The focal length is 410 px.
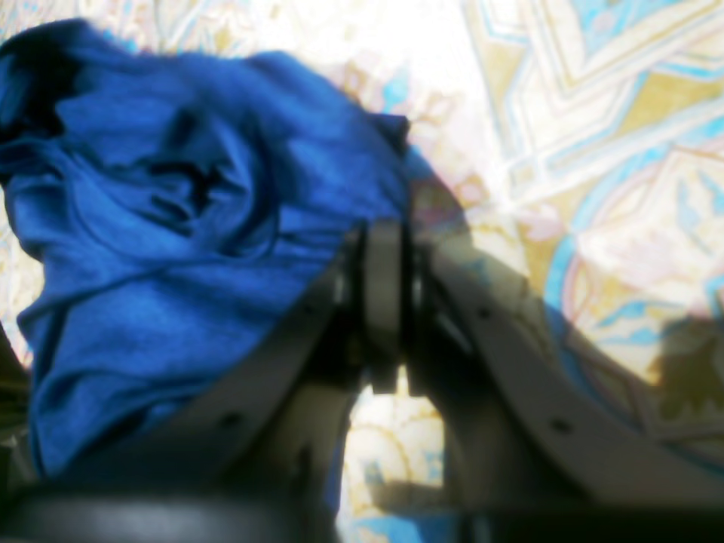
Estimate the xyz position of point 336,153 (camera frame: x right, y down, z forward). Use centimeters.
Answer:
(-0.8, -3.8, 13.5)

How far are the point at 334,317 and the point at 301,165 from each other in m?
0.07

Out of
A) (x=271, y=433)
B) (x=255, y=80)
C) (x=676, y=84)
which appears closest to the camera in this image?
(x=271, y=433)

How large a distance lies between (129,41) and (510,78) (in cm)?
27.3

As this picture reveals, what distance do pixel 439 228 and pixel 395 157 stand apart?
0.03 metres

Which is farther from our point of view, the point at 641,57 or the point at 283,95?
the point at 283,95

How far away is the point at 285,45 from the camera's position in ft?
0.63

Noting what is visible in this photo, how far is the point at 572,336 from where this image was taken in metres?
0.11

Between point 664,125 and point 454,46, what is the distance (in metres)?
0.07

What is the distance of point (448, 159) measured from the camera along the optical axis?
0.455ft

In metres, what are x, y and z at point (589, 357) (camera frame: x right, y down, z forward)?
(0.063, 0.024, 0.110)

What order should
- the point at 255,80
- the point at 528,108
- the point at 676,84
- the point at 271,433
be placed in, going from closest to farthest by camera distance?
the point at 271,433, the point at 676,84, the point at 528,108, the point at 255,80

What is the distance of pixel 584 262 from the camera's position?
11.2 cm

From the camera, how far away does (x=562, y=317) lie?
4.50 inches

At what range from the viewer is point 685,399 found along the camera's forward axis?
0.315ft

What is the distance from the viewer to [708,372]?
0.09 metres

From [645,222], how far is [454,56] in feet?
0.27

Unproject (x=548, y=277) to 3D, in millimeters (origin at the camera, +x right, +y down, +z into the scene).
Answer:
(55, 2, 117)

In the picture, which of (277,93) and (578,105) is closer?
(578,105)

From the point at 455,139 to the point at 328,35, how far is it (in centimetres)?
8.2

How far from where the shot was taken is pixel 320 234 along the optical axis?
0.463 ft

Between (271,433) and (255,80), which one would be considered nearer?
(271,433)

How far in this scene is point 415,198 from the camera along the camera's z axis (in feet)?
0.45
